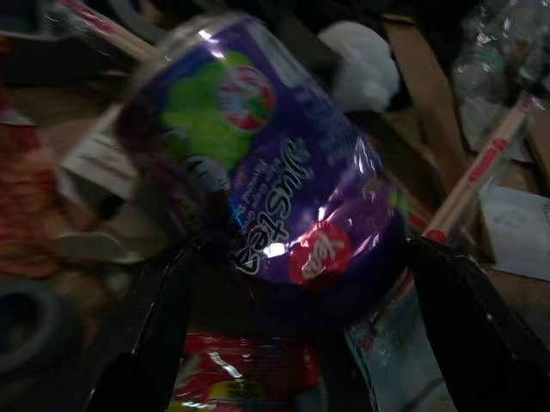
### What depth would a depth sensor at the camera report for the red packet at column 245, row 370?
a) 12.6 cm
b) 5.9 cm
a) 12.6 cm

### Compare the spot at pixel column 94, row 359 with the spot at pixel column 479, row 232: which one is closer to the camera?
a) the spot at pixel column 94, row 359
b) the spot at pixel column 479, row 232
a) the spot at pixel column 94, row 359

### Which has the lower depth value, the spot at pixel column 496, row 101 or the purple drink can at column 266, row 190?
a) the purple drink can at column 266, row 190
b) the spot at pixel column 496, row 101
a) the purple drink can at column 266, row 190

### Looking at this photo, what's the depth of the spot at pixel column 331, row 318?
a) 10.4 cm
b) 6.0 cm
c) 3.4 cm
a) 10.4 cm

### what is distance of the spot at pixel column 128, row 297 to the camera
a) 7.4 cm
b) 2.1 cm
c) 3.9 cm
a) 7.4 cm

